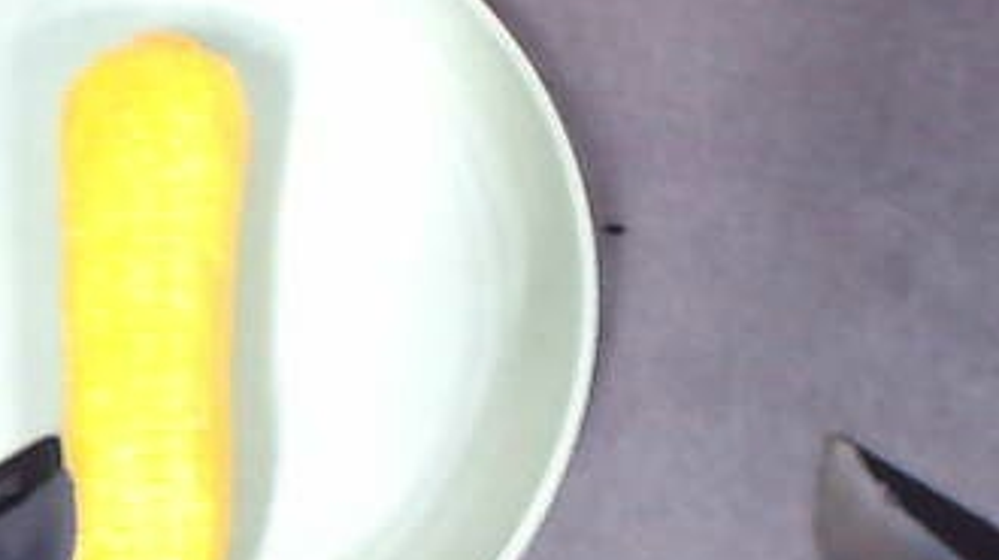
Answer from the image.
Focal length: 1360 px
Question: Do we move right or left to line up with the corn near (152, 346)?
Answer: left

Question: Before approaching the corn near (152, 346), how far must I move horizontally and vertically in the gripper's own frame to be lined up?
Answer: 5.9 cm to the left; 5.2 cm down

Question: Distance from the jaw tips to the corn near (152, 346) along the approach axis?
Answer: 13.0 cm

